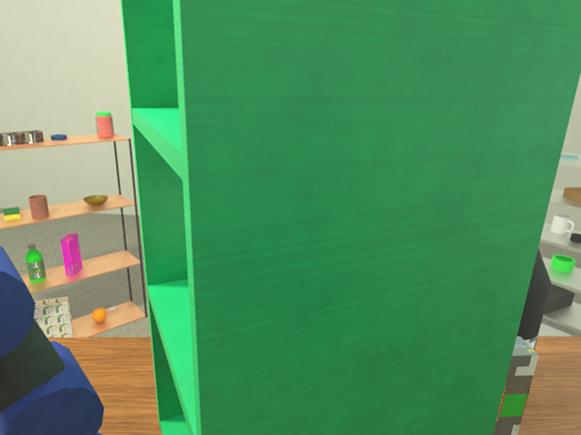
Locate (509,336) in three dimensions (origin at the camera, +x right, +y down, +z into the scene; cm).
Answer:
(21.3, 11.6, 41.6)

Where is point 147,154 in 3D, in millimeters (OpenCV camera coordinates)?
(-164, -72, 490)

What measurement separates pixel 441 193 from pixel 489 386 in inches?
9.26

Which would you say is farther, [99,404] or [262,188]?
[99,404]

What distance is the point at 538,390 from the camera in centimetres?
72.1

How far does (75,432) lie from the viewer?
0.461 metres

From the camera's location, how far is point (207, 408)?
0.287 metres

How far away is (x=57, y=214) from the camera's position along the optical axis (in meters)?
1.874

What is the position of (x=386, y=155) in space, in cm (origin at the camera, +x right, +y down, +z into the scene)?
(6.3, -4.1, 28.4)

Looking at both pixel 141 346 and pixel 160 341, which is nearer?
pixel 160 341

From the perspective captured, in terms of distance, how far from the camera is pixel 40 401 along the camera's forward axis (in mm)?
426

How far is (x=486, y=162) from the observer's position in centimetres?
32.6

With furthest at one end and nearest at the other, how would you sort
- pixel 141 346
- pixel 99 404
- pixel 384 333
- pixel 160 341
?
pixel 141 346, pixel 160 341, pixel 99 404, pixel 384 333

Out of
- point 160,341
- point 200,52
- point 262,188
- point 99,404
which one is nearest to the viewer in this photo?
point 200,52

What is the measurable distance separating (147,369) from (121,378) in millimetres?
43

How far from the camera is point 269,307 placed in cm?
28.2

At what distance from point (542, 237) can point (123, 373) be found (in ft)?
6.342

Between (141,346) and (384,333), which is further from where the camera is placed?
(141,346)

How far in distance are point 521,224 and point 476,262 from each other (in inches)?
2.17

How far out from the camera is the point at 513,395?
1.695 feet

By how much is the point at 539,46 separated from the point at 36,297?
2713 millimetres

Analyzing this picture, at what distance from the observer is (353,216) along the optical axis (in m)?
0.288

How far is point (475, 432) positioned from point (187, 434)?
37.5 cm
